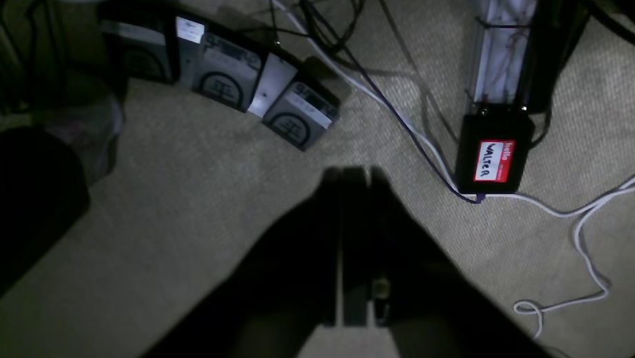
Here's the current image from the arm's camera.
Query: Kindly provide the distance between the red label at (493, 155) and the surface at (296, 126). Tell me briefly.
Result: About 32.3 cm.
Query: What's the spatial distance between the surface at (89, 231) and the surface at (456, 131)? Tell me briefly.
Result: Close to 85.2 cm.
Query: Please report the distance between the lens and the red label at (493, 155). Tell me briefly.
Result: 57.0 cm from the camera.
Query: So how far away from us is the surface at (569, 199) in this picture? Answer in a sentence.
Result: It's 70.4 cm away.
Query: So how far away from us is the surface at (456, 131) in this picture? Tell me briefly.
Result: Around 63.7 cm.
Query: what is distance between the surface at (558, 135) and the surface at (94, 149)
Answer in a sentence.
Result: That's roughly 82.4 cm.
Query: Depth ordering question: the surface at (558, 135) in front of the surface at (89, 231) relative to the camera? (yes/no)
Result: Yes.
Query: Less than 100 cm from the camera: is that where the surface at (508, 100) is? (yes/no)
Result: Yes.
